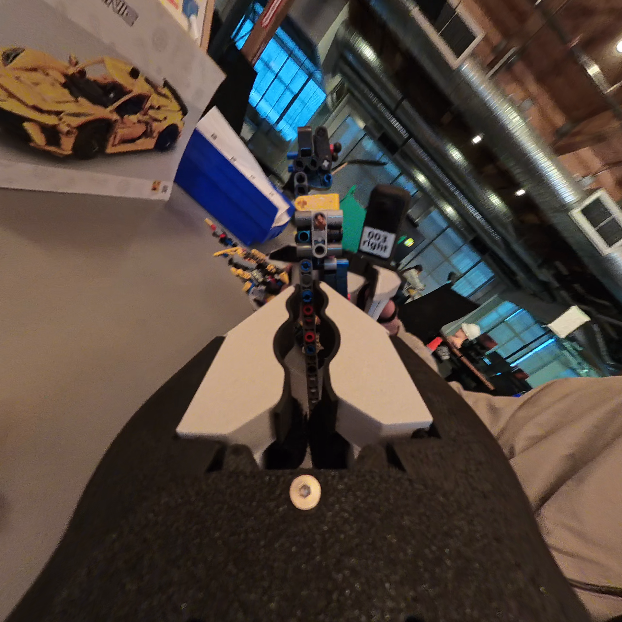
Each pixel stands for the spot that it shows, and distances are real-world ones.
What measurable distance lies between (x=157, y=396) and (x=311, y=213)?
98 mm

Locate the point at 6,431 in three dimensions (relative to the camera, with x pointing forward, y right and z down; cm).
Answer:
(12.5, -14.5, 5.8)

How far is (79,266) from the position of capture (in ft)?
0.712

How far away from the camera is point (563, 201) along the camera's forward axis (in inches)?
117.24

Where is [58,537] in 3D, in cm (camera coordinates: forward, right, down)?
(11.4, -11.0, 9.9)

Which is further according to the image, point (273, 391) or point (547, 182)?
point (547, 182)

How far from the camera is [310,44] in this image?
4498 millimetres

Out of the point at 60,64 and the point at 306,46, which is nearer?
the point at 60,64

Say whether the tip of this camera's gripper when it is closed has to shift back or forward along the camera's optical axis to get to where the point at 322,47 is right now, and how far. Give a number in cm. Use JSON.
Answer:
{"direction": "forward", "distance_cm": 435.0}

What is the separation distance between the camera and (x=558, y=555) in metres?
0.252

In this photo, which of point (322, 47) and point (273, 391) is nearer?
point (273, 391)

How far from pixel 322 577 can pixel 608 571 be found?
0.372m

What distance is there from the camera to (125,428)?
65mm

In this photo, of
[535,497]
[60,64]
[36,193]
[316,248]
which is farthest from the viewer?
[535,497]

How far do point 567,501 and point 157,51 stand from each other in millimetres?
623

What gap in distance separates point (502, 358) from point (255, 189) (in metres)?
5.041

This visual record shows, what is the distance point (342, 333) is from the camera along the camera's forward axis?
9.8 cm

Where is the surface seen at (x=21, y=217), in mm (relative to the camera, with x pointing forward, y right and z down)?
(211, -233, -76)

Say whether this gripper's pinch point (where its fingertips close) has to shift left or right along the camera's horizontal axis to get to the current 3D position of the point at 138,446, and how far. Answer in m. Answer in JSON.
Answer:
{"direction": "left", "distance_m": 0.040}

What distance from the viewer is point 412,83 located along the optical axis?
4.345m

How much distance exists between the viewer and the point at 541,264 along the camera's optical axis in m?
4.733

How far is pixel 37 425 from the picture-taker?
133 mm

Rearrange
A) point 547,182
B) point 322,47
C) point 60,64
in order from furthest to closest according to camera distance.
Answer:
point 322,47 → point 547,182 → point 60,64

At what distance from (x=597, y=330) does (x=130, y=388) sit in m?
6.613

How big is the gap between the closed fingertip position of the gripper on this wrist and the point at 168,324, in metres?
0.162

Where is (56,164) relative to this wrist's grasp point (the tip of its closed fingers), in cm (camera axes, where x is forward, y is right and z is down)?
(8.8, -23.4, -12.0)

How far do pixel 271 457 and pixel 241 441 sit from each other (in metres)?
0.156
